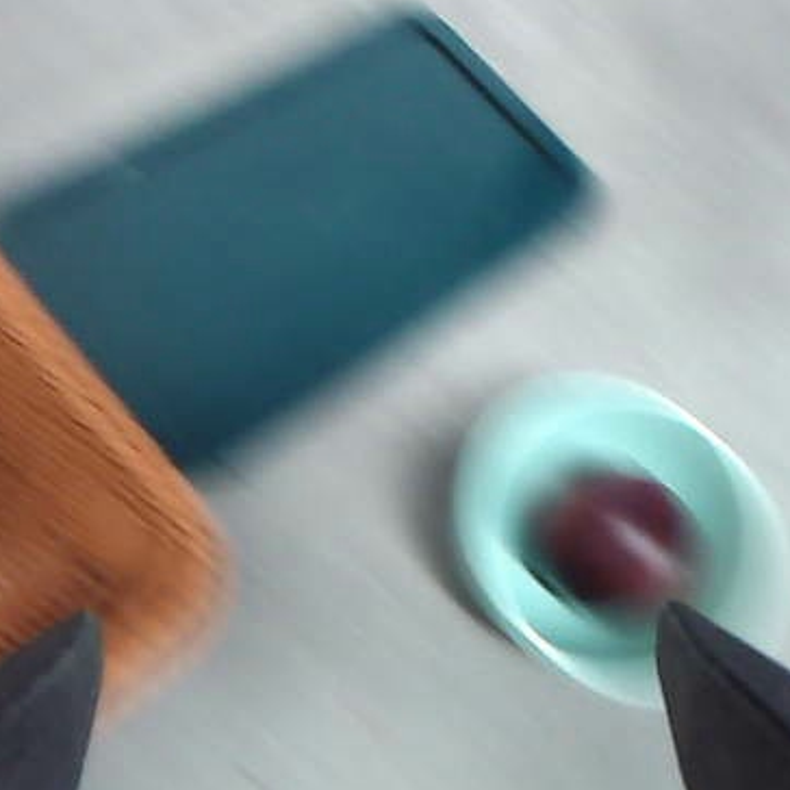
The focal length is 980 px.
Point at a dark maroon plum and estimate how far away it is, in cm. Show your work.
Location: (615, 539)
Edge pixels: (538, 536), (690, 544)
Apparent span = sqrt((690 - 538)^2 + (544 - 536)^2) = 152 px
Physical span: about 5.8 cm
Distance = focal length * physical span / apparent span = 980 * 5.8 / 152 = 37.4 cm
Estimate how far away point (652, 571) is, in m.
0.377
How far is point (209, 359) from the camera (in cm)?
42.3
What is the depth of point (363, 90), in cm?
50.6
